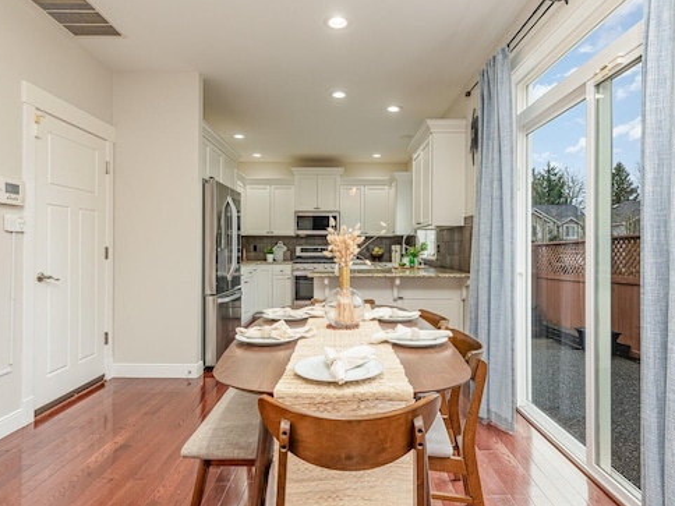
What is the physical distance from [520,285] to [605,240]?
1012mm

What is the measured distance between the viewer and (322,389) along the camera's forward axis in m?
1.23

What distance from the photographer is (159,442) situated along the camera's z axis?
2.58 m

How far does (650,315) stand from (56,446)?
118 inches

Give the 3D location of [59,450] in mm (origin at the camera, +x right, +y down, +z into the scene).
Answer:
(-1556, 1108, 2462)

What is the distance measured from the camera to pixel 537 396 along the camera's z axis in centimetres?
289

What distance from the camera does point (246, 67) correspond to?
368 centimetres

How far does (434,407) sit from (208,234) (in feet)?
10.8

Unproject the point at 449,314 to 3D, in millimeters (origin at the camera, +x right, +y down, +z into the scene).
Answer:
(1011, 551, 3856)

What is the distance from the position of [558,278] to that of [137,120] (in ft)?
11.8

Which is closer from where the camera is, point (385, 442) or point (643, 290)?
point (385, 442)

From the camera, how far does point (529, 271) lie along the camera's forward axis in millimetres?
2976

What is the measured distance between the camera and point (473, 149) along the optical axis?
3.65m

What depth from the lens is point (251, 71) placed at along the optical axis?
3765mm

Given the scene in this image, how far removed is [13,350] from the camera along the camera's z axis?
2739 millimetres

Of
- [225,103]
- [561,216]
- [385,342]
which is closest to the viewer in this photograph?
[385,342]

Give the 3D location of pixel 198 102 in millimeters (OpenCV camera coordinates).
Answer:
(-1235, -1344, 3850)

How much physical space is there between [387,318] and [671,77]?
146 cm

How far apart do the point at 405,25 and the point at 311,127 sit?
2.70 m

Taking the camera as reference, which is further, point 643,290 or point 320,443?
point 643,290

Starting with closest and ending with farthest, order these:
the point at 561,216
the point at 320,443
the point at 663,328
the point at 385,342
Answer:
the point at 320,443 → the point at 663,328 → the point at 385,342 → the point at 561,216

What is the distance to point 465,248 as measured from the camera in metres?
4.01
